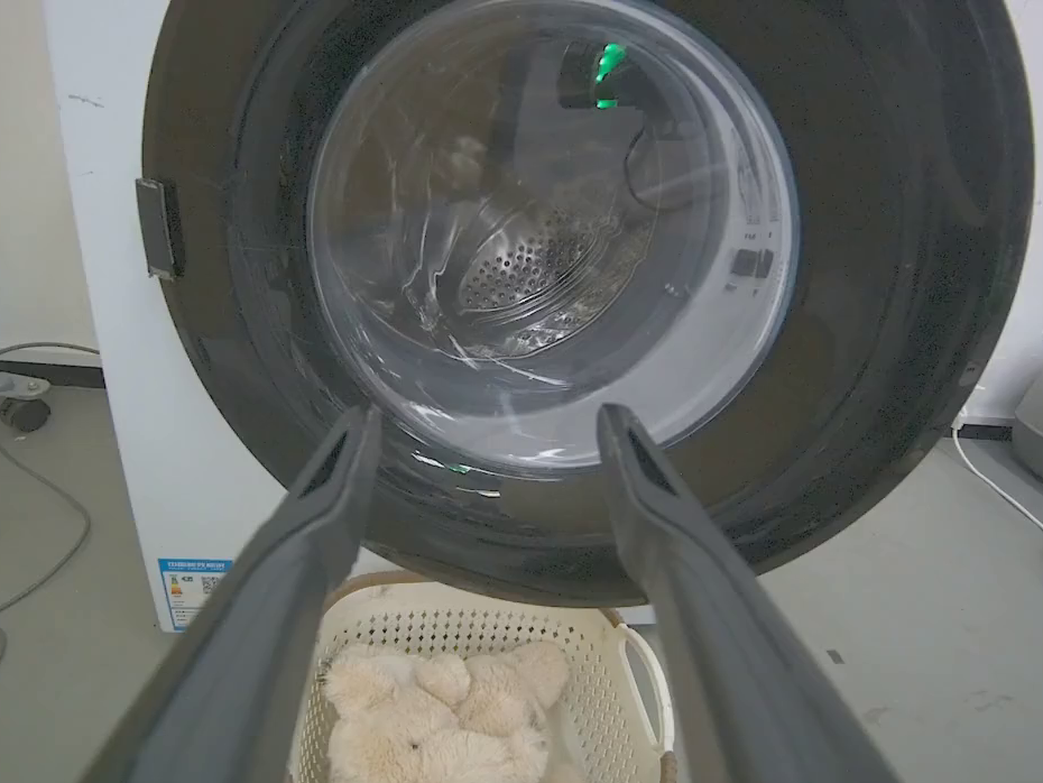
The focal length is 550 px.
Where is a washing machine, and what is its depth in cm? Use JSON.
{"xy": [486, 214], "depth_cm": 43.5}
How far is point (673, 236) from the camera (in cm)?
44.0
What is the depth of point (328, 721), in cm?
42.9
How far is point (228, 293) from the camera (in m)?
0.364
